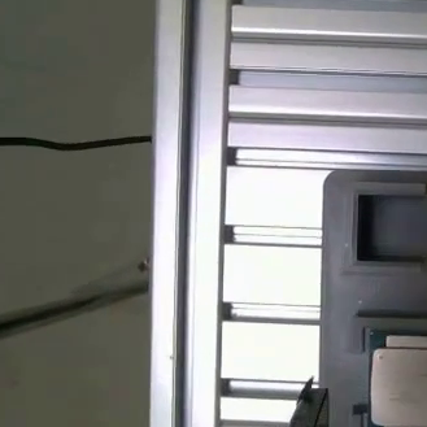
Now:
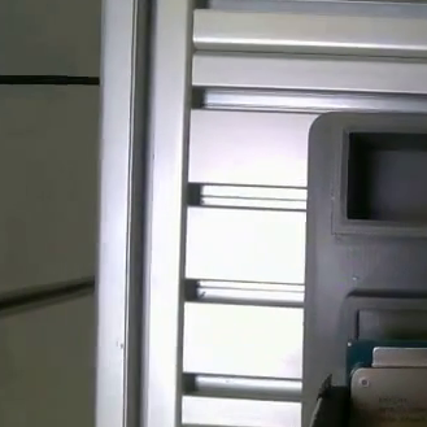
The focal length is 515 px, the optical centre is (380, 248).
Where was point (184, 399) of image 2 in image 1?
[222, 399]
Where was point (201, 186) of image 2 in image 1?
[235, 227]
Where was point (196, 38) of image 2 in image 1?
[231, 108]
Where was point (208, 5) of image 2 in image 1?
[240, 82]
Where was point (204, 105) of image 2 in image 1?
[237, 162]
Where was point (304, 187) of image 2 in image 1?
[319, 228]
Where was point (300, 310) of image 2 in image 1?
[317, 327]
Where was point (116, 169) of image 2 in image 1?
[165, 214]
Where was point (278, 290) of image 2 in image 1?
[299, 310]
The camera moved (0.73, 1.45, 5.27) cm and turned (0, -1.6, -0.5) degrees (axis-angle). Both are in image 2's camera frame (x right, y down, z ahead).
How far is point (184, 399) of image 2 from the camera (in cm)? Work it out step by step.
Match in image 1: (222, 399)
Lens distortion: small
With the camera's turn undone = (222, 399) rotated by (0, 1.6, 0.5) degrees = (236, 396)
Shift in x = 236 - 184 = 52 px
Pixels from centre = 236 - 380 = -144 px
Depth = (focal length * move right - pixels from centre * move ahead) / shift = (515 * 0.73 - (-144) * 5.27) / 52 = (375.95 - (-758.88)) / 52 = 1134.83 / 52 = 21.8 cm
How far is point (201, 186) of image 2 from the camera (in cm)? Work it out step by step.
Match in image 1: (235, 227)
Lens distortion: small
With the camera's turn undone = (235, 227) rotated by (0, 1.6, 0.5) degrees = (251, 226)
Shift in x = 251 - 201 = 50 px
Pixels from centre = 251 - 380 = -129 px
Depth = (focal length * move right - pixels from centre * move ahead) / shift = (515 * 0.73 - (-129) * 5.27) / 50 = (375.95 - (-679.83)) / 50 = 1055.78 / 50 = 21.1 cm
